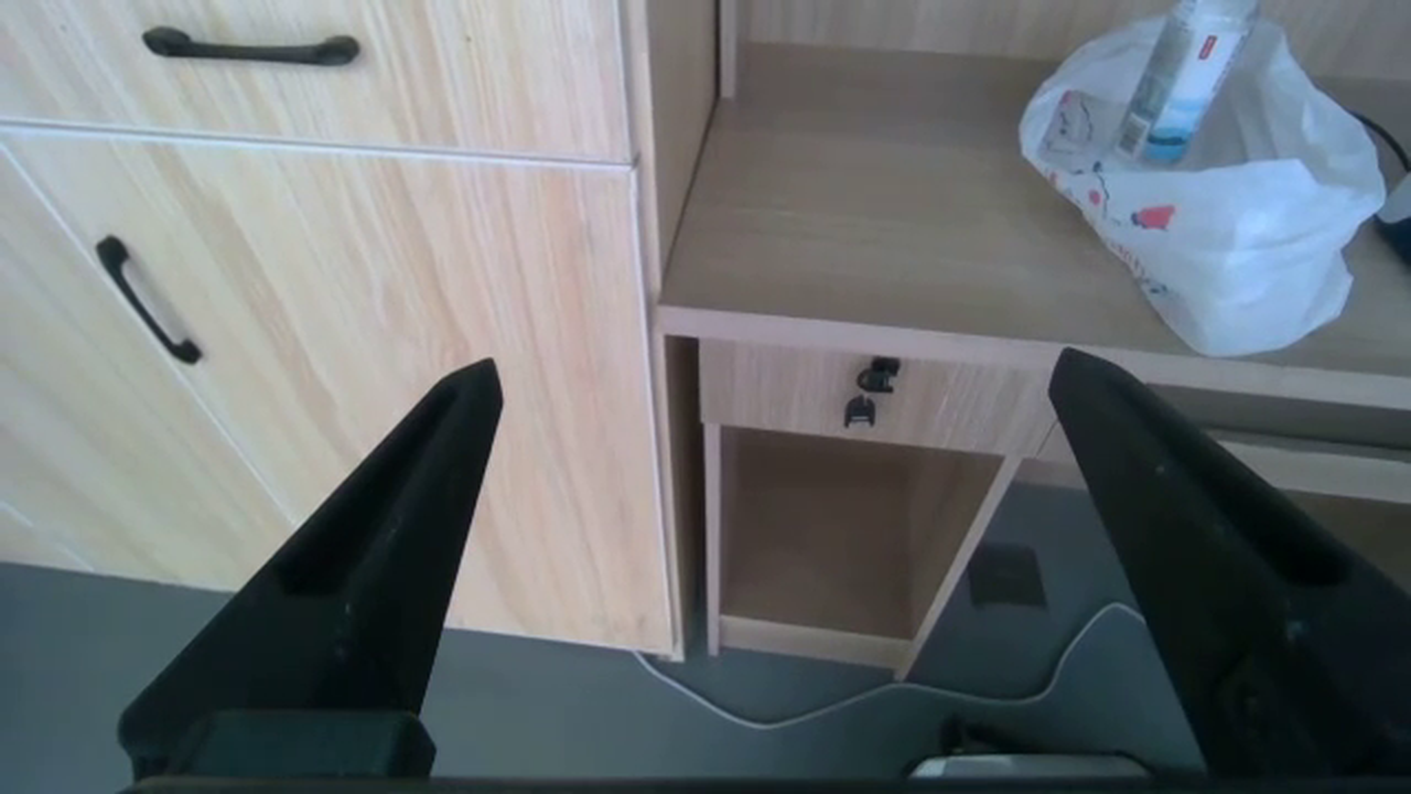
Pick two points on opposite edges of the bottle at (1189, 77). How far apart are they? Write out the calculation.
True size ≈ 5.1 cm
Opposite edges: (1151, 57), (1215, 91)
Size in the image = √((1215 − 1151)² + (91 − 57)²) = 72 px
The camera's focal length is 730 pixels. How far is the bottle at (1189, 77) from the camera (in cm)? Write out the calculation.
Depth = focal length × true size ÷ size in the image = 730 × 5.1 ÷ 72 = 51.7 cm
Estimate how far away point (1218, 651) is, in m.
0.09
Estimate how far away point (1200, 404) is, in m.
0.56
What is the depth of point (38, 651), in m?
0.98
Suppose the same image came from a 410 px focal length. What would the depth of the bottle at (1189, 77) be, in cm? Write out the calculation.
Depth = focal length × true size ÷ size in the image = 410 × 5.1 ÷ 72 = 29.0 cm
